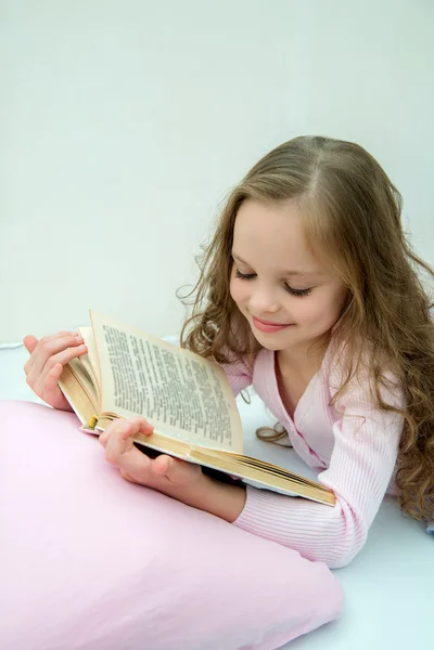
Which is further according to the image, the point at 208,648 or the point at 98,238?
the point at 98,238

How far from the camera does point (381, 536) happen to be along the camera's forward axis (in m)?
0.97

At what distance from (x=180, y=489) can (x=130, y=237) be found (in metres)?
1.10

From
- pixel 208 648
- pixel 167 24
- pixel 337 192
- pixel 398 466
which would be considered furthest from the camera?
pixel 167 24

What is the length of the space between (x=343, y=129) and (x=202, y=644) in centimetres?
153

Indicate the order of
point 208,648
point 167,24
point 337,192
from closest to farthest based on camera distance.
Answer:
point 208,648, point 337,192, point 167,24

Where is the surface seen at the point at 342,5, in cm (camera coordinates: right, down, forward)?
(33, -84, 189)

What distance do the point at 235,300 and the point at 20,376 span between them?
2.12 ft

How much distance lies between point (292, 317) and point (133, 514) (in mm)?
300

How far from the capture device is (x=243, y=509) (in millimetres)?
848

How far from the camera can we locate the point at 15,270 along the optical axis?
174 cm

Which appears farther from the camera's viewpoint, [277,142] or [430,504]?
[277,142]

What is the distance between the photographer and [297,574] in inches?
30.7

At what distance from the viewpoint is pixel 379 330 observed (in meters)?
0.91

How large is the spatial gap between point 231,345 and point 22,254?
838 millimetres

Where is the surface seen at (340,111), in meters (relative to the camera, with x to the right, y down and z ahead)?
(0.33, -0.58, 1.93)

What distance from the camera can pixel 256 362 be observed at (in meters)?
1.10

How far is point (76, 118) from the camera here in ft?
5.75

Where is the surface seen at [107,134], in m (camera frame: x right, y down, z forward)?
(-0.27, -0.47, 1.79)

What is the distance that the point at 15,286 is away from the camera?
5.68ft

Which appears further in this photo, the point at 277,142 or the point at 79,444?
the point at 277,142

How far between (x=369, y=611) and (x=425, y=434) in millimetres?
248

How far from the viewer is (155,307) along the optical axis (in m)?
1.76
